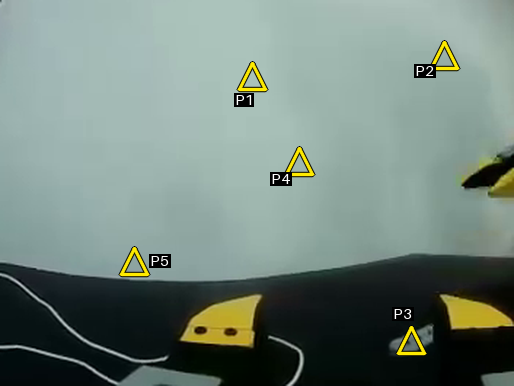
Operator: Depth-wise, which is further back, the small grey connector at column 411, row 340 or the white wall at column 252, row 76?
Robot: The white wall.
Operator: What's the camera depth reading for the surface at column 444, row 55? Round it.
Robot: Approx. 88 centimeters.
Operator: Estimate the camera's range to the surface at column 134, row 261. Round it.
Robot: Approx. 57 centimeters.
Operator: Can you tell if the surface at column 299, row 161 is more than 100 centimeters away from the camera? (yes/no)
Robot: No.
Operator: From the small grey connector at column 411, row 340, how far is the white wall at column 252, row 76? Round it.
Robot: Approx. 60 centimeters.
